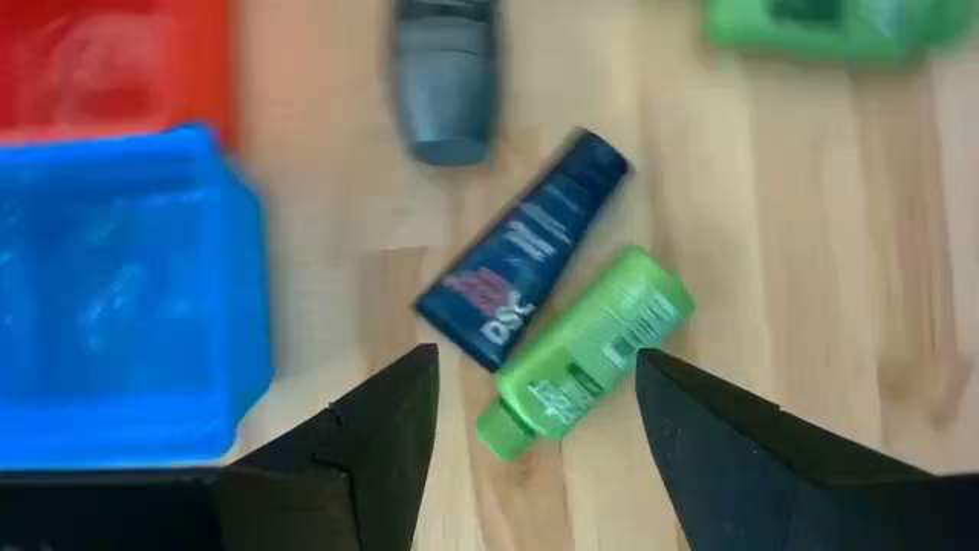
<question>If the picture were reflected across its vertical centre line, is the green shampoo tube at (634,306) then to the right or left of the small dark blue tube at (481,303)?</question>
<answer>left</answer>
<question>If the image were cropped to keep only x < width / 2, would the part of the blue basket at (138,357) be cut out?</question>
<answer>no</answer>
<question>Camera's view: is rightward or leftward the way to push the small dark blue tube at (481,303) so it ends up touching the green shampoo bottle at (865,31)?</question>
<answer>rightward</answer>
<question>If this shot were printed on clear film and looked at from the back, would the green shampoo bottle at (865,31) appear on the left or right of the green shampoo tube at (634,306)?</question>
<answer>left</answer>
